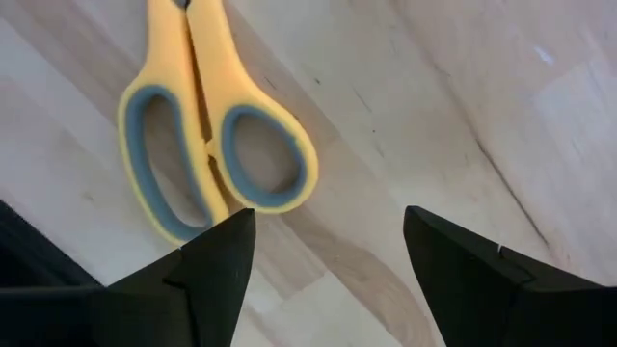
Q1. Which way, and how far, should the hand shift sideways to be centered on the yellow scissors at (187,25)?
A. left by 2.1 inches
B. right by 2.1 inches
A1. A

Q2. What's the end-effector-frame vertical offset between the gripper's line and the yellow scissors?
A. down by 2.6 inches
B. up by 2.6 inches
A2. B

Q3. I want to know how far the yellow scissors is from the camera.
A. 4.4 inches
B. 2.3 inches
C. 1.2 inches
A3. A

